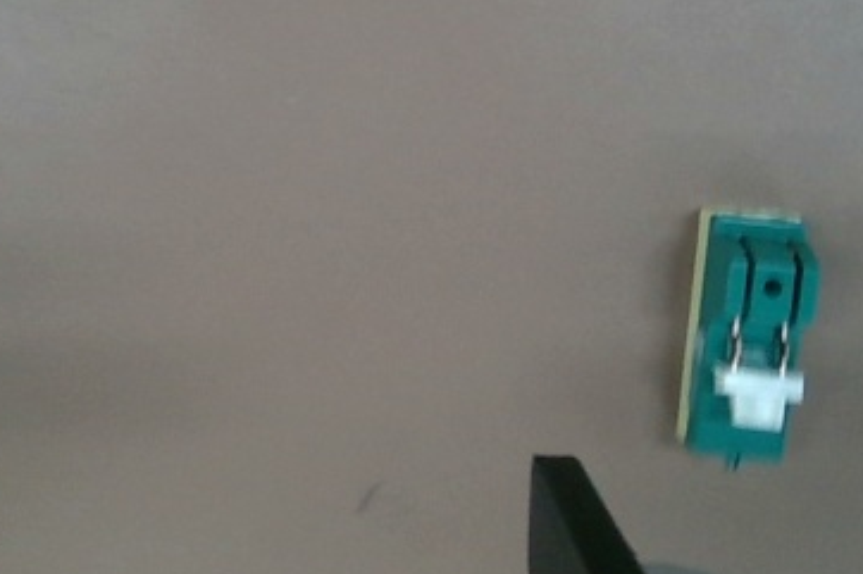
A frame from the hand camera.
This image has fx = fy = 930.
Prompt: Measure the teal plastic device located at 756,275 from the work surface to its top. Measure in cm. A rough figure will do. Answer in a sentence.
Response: As it sits, the teal plastic device located at 756,275 is 5cm tall.

